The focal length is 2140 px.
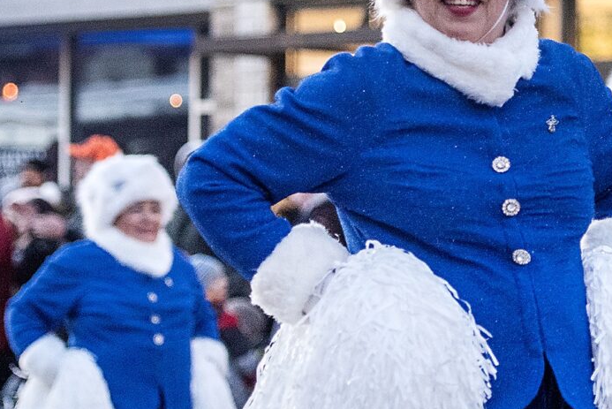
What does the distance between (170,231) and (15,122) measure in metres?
9.98

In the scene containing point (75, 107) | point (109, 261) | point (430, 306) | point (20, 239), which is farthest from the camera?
point (75, 107)

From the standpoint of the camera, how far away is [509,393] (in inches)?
166

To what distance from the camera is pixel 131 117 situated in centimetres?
2303

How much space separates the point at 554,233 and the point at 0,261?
1070 centimetres

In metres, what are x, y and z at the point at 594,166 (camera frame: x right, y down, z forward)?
(0.63, -0.08, 4.64)

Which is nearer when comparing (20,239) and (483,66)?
(483,66)

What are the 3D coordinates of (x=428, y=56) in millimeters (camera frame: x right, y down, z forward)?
(251, -302, 4395)

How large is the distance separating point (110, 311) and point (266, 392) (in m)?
4.33

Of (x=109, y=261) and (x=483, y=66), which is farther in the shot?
(x=109, y=261)

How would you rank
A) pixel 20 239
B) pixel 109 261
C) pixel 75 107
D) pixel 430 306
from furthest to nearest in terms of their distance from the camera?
1. pixel 75 107
2. pixel 20 239
3. pixel 109 261
4. pixel 430 306

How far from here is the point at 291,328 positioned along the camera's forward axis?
14.3 ft

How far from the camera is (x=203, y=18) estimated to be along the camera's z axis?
21.5 m

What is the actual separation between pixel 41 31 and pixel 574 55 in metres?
19.6

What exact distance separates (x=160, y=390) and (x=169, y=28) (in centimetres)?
1408

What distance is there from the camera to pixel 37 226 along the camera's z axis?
1422cm

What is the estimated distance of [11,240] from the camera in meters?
14.9

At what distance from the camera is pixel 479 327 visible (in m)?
4.25

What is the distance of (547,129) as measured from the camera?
4.44m

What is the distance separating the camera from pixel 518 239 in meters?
4.32

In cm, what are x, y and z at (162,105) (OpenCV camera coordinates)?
(-152, -104, 2263)

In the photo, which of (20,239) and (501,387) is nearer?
(501,387)

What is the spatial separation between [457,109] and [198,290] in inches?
185
